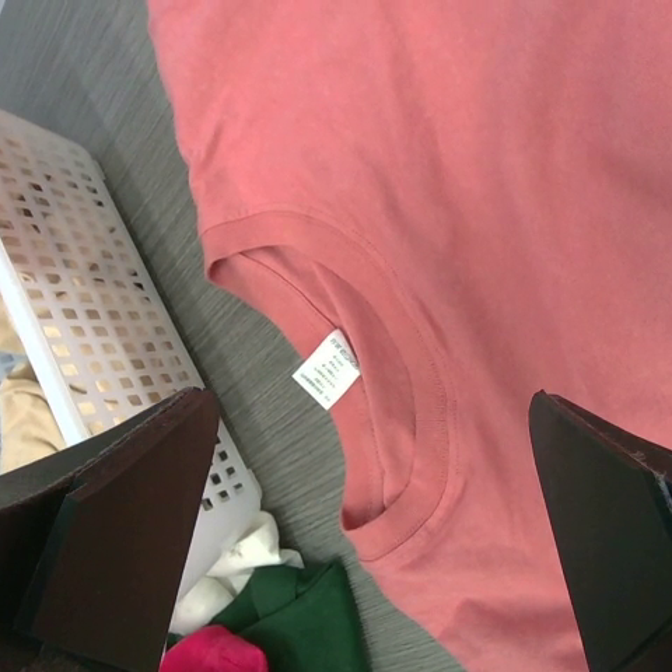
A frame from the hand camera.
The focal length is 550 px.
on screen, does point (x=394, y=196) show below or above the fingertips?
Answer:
above
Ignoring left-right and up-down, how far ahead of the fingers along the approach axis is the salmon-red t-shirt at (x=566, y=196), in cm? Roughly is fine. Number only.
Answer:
10
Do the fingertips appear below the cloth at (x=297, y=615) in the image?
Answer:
no
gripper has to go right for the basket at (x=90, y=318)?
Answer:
no
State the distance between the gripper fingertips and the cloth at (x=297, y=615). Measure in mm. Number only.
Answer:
198
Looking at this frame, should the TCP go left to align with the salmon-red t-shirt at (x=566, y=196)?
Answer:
no
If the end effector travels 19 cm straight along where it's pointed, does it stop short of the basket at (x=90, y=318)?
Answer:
no
